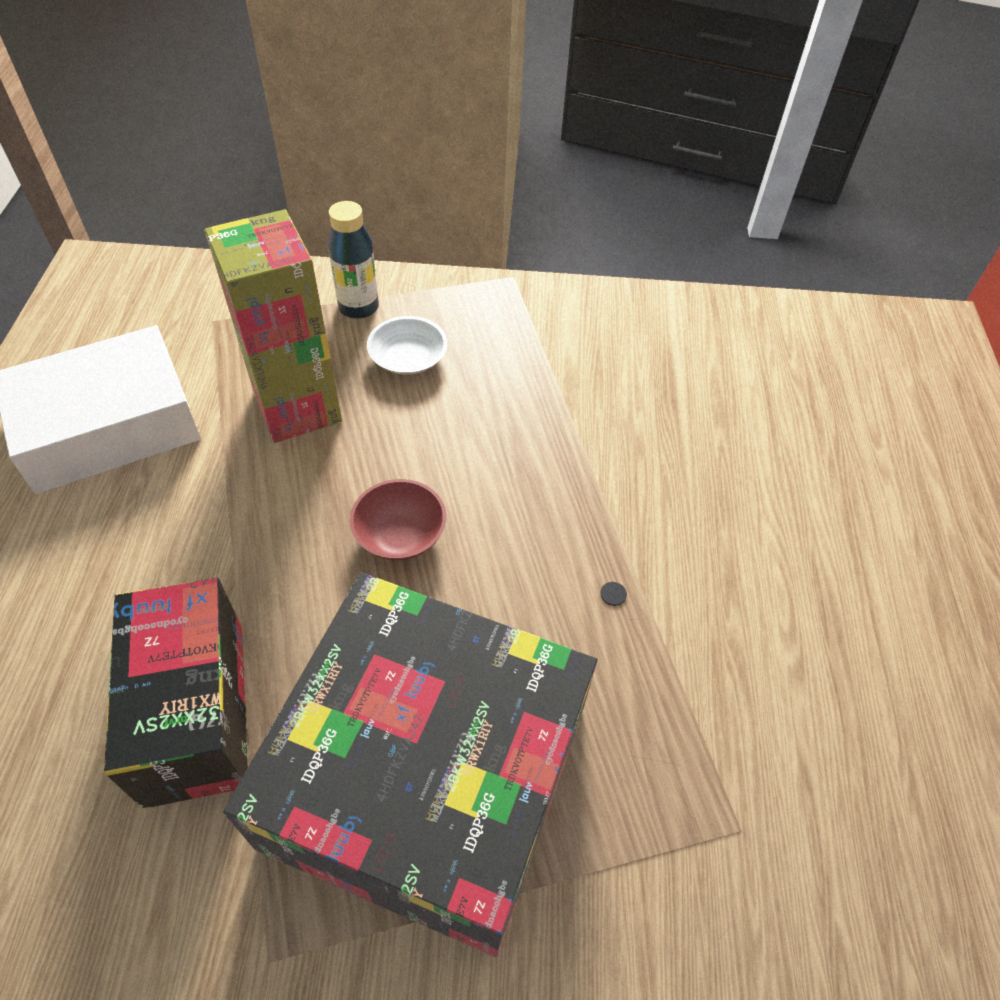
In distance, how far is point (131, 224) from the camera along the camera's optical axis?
7.241 ft

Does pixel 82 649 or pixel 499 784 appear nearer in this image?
pixel 499 784

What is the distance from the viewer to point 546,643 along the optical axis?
543 mm

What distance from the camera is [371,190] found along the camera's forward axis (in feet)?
5.61

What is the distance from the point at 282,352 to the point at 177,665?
0.27 meters

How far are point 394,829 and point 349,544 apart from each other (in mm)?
272

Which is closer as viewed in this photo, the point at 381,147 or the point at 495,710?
the point at 495,710

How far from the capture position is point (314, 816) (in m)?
0.47

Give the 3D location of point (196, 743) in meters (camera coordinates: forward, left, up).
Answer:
(0.511, 0.186, -0.149)

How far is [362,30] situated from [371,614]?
1281 millimetres

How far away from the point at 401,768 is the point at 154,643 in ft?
0.62

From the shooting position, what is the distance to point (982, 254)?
7.347ft

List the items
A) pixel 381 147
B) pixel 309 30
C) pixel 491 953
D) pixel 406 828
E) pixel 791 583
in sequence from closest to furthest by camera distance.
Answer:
pixel 406 828 → pixel 491 953 → pixel 791 583 → pixel 309 30 → pixel 381 147

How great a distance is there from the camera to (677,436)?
2.526ft

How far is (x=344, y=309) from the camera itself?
0.84 metres

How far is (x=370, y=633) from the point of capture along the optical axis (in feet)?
1.78

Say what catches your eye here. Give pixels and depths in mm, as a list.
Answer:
- bottle (352, 261): 792 mm
- box (417, 760): 495 mm

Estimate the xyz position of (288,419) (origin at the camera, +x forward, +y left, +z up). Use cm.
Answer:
(73.3, 18.6, 7.1)
